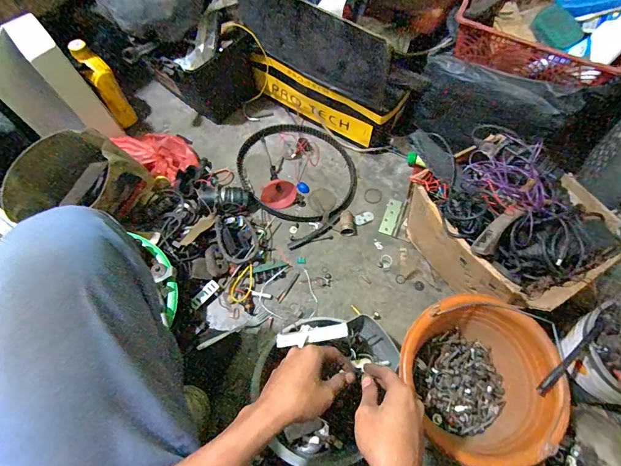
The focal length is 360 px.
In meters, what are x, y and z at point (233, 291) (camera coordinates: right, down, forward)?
(-0.167, 0.128, 0.778)

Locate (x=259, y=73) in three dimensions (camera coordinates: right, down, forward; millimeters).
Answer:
(-133, -416, 935)

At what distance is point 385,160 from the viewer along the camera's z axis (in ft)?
3.04

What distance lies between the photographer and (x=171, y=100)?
3.384 feet

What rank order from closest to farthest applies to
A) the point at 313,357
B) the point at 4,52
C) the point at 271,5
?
the point at 313,357
the point at 4,52
the point at 271,5

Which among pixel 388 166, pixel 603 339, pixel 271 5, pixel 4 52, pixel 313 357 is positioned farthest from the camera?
pixel 388 166

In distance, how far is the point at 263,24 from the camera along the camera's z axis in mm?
811

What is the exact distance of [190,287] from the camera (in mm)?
756

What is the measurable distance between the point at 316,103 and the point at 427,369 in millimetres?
673

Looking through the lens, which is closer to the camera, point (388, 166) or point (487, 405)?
point (487, 405)

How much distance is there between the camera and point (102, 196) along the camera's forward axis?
25.98 inches

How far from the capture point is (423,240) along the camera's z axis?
2.433 ft

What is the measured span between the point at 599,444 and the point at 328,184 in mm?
704

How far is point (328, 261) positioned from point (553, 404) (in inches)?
18.44

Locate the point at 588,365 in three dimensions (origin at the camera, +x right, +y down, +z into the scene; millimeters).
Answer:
(457, 218, 586)

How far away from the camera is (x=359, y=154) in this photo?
0.93 m

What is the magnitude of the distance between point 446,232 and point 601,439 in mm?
426

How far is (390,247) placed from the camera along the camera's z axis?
33.09 inches

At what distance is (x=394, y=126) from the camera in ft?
2.93

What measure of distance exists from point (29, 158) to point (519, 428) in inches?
36.72

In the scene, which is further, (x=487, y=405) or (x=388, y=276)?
(x=388, y=276)

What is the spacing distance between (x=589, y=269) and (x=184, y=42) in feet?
3.16

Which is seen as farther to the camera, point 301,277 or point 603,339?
point 301,277
